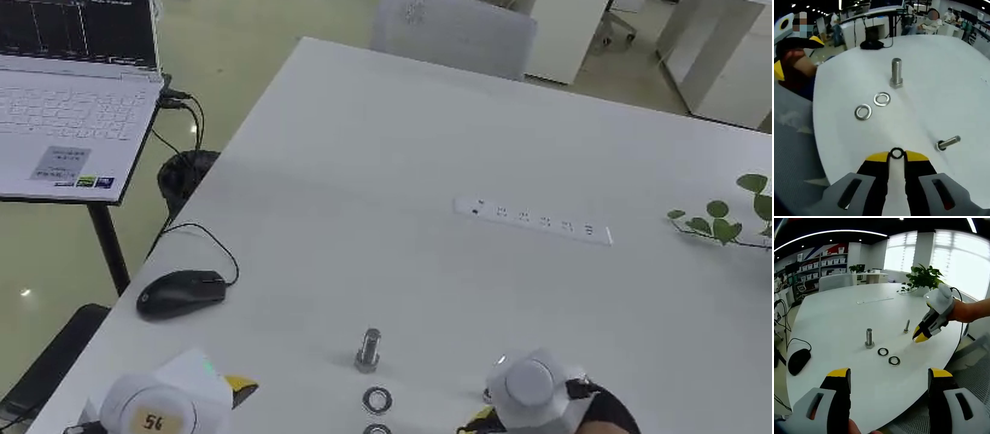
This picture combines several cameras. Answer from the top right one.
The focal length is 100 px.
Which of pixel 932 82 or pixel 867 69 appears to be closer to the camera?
pixel 932 82

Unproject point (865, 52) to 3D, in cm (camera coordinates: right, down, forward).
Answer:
(-7.3, -22.6, 34.1)

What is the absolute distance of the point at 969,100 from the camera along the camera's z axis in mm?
172

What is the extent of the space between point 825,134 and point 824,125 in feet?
0.07

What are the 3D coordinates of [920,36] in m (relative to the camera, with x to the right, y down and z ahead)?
(0.222, -0.454, 0.437)

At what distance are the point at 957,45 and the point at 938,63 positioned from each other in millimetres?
447

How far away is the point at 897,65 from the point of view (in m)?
0.17

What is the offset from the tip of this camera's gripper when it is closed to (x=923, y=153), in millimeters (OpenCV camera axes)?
(48, 13, 13)

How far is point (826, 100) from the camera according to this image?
0.23 meters

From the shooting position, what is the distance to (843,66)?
0.995ft

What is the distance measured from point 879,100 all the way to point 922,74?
0.14 metres

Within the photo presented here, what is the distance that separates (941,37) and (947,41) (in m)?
0.11

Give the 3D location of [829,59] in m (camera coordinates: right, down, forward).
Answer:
(-0.263, -0.233, 0.372)

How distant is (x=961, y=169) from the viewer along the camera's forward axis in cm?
10.1

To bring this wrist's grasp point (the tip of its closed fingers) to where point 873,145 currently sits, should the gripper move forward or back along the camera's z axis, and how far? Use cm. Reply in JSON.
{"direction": "forward", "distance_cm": 3.4}

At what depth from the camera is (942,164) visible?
11.8cm

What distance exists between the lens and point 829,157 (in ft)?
0.49

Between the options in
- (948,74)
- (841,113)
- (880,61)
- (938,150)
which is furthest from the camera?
(880,61)

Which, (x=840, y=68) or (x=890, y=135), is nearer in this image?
(x=890, y=135)

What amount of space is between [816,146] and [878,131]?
159 mm

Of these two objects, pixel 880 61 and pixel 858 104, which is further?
pixel 880 61

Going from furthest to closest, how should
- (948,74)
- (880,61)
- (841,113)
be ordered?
1. (880,61)
2. (948,74)
3. (841,113)

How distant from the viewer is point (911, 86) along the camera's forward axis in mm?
214

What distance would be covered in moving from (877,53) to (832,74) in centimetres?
18.2

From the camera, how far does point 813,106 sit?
22.6 centimetres

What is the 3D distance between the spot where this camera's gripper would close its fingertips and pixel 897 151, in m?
0.02

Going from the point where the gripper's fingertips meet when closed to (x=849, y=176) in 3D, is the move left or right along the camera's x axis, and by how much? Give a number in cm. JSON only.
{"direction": "left", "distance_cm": 4.6}
